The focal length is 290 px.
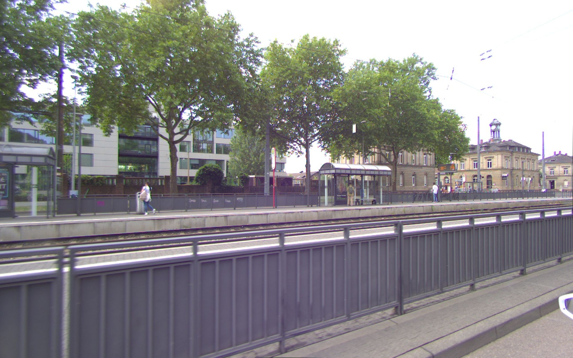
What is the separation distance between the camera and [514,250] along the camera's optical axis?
4472 millimetres

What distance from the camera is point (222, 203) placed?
57.6 feet

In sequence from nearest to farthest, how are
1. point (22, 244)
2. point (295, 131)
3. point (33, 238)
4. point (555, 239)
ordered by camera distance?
1. point (555, 239)
2. point (22, 244)
3. point (33, 238)
4. point (295, 131)

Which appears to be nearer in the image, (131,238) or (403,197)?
(131,238)

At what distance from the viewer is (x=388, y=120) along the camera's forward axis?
1270 inches

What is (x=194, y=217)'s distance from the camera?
12495 mm

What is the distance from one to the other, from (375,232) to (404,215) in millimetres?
10754

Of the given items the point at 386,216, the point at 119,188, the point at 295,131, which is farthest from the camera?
the point at 295,131

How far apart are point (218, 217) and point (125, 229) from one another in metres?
3.63

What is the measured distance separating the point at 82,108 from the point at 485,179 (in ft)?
277

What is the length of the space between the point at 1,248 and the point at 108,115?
68.4 ft

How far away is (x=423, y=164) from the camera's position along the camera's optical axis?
5634cm

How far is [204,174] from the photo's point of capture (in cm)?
3515

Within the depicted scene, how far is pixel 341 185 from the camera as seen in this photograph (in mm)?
22224

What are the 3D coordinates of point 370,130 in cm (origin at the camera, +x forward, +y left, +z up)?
(3524, -985, 587)

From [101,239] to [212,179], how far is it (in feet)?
84.7

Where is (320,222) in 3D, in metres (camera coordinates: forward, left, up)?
(14.28, -1.57, -1.94)

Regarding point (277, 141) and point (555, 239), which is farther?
point (277, 141)

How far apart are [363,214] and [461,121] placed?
28.8 meters

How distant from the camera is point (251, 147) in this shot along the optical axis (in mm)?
49796

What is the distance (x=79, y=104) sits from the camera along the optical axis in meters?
24.4

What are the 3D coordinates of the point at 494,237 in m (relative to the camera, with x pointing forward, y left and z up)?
(4.16, -2.91, -0.76)
